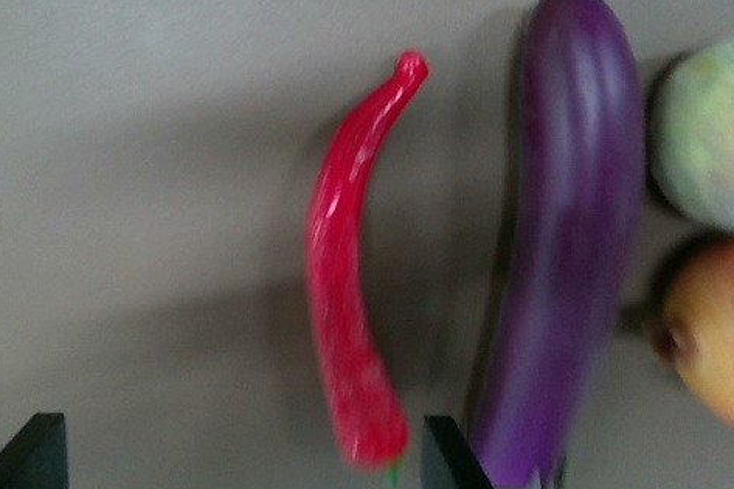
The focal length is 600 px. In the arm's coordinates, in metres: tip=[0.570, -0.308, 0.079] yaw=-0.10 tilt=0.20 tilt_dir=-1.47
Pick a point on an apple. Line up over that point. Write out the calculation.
Apple: at (730, 339)
Going straight down, the gripper lands at: (249, 300)
Offset right in the picture ≈ 0.168 m
Offset up in the picture ≈ -0.002 m
Picture right, in the arm's axes = (cos(yaw), sin(yaw)) = (cos(-0.10), sin(-0.10)) = (0.995, -0.100)
Picture up, in the arm's axes = (-sin(yaw), cos(yaw)) = (0.100, 0.995)
Move = offset right * picture right + offset up * picture up = 0.168 * (0.995, -0.100) + (-0.002) * (0.100, 0.995) = (0.167, -0.019) m
Goal = tip + move = (0.570, -0.308) + (0.167, -0.019) = (0.737, -0.327) m
Length of the move = sqrt(0.167^2 + (-0.019)^2) = 0.168 m
Lined up already (within 0.02 m)? 0.168 >= 0.02, so no
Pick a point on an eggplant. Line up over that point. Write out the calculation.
Eggplant: at (567, 241)
Going straight down, the gripper lands at: (249, 300)
Offset right in the picture ≈ 0.110 m
Offset up in the picture ≈ 0.032 m
Picture right, in the arm's axes = (cos(yaw), sin(yaw)) = (cos(-0.10), sin(-0.10)) = (0.995, -0.100)
Picture up, in the arm's axes = (-sin(yaw), cos(yaw)) = (0.100, 0.995)
Move = offset right * picture right + offset up * picture up = 0.110 * (0.995, -0.100) + 0.032 * (0.100, 0.995) = (0.113, 0.021) m
Goal = tip + move = (0.570, -0.308) + (0.113, 0.021) = (0.683, -0.287) m
Length of the move = sqrt(0.113^2 + 0.021^2) = 0.115 m
Lined up already (within 0.02 m)? 0.115 >= 0.02, so no
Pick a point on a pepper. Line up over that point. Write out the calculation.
Pepper: at (354, 272)
Going straight down, the gripper lands at: (249, 300)
Offset right in the picture ≈ 0.039 m
Offset up in the picture ≈ 0.017 m
Picture right, in the arm's axes = (cos(yaw), sin(yaw)) = (cos(-0.10), sin(-0.10)) = (0.995, -0.100)
Picture up, in the arm's axes = (-sin(yaw), cos(yaw)) = (0.100, 0.995)
Move = offset right * picture right + offset up * picture up = 0.039 * (0.995, -0.100) + 0.017 * (0.100, 0.995) = (0.041, 0.013) m
Goal = tip + move = (0.570, -0.308) + (0.041, 0.013) = (0.611, -0.295) m
Length of the move = sqrt(0.041^2 + 0.013^2) = 0.043 m
Lined up already (within 0.02 m)? 0.043 >= 0.02, so no
